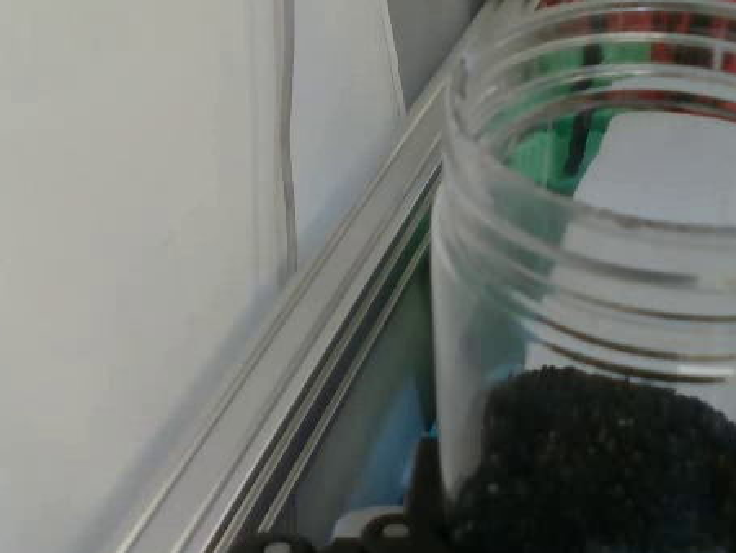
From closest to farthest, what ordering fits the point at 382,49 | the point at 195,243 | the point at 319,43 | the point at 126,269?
the point at 126,269 < the point at 195,243 < the point at 319,43 < the point at 382,49

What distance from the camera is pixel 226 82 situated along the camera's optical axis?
26.50 inches

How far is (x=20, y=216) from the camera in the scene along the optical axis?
51.5 cm

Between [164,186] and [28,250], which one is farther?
[164,186]

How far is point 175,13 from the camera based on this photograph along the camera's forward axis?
617 millimetres

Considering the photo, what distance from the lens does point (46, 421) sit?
1.789 ft

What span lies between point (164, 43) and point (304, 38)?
0.173 meters

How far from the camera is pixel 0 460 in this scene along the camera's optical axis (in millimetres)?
517

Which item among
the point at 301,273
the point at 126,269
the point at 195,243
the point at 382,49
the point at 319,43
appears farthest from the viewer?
the point at 382,49

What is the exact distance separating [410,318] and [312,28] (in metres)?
0.353

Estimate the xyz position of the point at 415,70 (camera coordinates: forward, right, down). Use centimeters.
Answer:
(96.1, 4.6, -19.9)

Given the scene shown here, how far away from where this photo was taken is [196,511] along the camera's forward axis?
55.3 cm

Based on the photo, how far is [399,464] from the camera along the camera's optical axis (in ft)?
3.358

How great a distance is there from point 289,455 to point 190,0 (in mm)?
291

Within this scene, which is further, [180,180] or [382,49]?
[382,49]

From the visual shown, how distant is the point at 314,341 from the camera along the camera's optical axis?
0.659 metres

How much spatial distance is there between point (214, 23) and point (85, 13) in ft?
0.407

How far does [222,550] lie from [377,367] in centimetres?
42.2

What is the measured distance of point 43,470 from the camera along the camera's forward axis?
54.7 centimetres

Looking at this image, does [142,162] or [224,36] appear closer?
[142,162]

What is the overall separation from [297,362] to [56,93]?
22.2 centimetres

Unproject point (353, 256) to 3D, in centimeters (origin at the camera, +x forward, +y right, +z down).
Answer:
(73.2, -1.1, -1.5)

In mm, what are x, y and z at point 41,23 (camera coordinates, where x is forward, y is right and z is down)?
(516, -165, -128)
